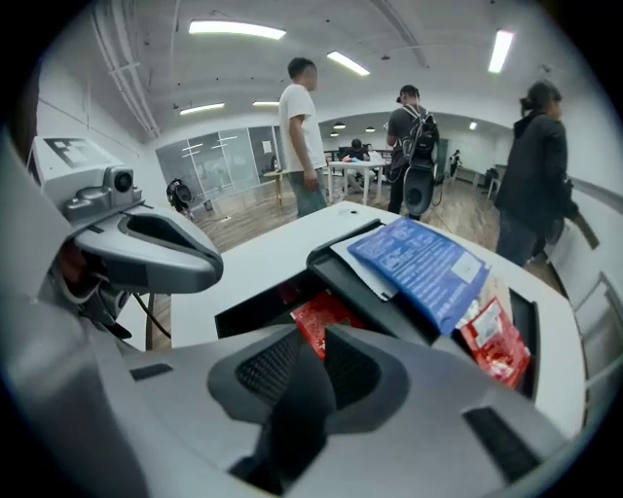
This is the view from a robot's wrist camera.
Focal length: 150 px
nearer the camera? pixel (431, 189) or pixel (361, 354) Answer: Pixel (361, 354) is closest.
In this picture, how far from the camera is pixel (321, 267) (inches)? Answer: Roughly 6.0 in.
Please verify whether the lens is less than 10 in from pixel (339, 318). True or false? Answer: True.
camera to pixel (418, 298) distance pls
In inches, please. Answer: I'd estimate 3.7 in.
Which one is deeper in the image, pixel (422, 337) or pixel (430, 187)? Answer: Pixel (430, 187) is more distant.
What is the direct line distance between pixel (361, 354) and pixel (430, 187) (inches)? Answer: approx 61.5 in
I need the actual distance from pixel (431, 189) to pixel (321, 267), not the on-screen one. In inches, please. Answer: Around 59.5 in.
